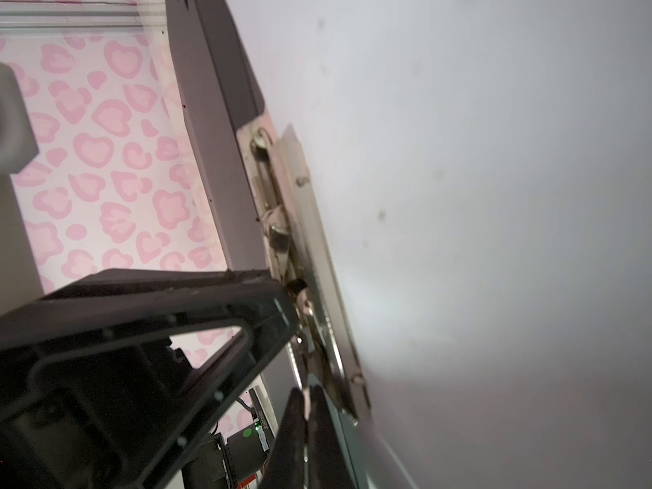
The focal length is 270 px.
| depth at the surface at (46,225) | 0.53 metres |
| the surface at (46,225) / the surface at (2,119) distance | 0.66 metres |
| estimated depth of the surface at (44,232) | 0.53 metres |
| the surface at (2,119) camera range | 0.08 metres |
